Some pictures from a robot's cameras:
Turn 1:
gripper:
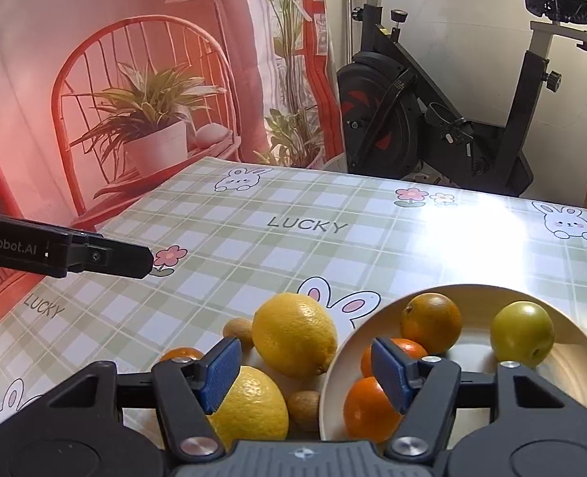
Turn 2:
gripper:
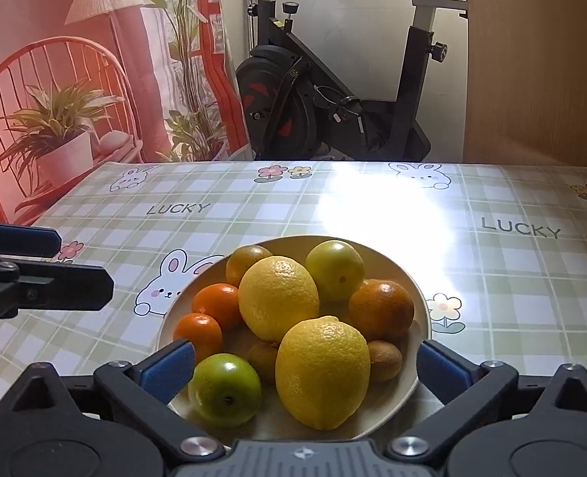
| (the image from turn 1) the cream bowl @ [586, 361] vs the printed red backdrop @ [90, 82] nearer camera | The cream bowl |
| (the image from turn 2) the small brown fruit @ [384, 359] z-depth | 0.200 meters |
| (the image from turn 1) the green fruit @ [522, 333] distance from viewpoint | 0.185 meters |
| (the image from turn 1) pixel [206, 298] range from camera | 0.327 meters |
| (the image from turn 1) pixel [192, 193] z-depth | 0.524 meters |
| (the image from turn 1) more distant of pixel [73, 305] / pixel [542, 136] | Pixel [542, 136] |
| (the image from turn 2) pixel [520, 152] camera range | 0.484 meters |
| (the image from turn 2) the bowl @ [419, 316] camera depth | 0.227 meters |
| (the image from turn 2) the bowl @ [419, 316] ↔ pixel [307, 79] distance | 1.053 meters |
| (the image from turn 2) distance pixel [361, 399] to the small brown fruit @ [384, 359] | 0.031 meters |
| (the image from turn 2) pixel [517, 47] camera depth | 0.393 meters |
